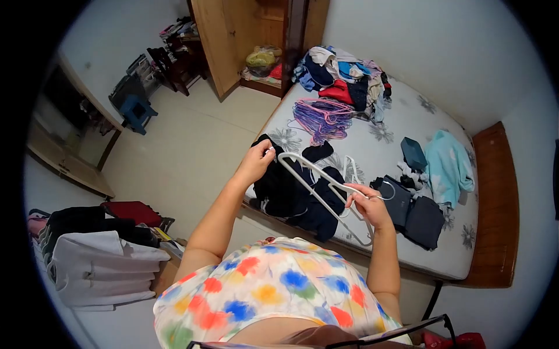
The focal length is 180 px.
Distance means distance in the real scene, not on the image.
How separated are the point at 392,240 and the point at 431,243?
0.89 meters

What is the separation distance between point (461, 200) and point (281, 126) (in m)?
1.57

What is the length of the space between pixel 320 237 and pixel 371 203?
66.0 cm

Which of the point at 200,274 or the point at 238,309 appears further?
the point at 200,274

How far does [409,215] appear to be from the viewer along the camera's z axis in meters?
0.97

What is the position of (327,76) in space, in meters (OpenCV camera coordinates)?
(0.235, -0.765, 1.148)

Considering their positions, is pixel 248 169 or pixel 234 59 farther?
pixel 234 59

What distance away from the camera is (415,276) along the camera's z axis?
1096 millimetres

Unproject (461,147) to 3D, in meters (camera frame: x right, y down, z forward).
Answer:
(1.424, -0.280, 1.010)

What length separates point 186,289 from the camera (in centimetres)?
19.1

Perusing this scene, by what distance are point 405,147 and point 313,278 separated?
1271mm

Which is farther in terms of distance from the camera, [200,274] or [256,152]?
[256,152]

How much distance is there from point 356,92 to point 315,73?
34.0 centimetres

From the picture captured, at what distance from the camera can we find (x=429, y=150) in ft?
3.69

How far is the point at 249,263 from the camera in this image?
0.28 meters

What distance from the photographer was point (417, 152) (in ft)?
3.73

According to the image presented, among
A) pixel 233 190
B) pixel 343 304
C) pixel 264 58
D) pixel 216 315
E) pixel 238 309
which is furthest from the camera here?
pixel 264 58

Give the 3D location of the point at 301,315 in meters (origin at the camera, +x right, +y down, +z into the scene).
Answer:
(0.007, 0.188, 0.196)

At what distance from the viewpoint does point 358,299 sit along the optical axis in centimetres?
24.5

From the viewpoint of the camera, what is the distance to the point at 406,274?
1.10m

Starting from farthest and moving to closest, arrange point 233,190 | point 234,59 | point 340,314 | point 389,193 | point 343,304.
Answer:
point 234,59, point 389,193, point 233,190, point 343,304, point 340,314

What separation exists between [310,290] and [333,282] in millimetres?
52

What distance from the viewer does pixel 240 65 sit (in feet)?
5.37
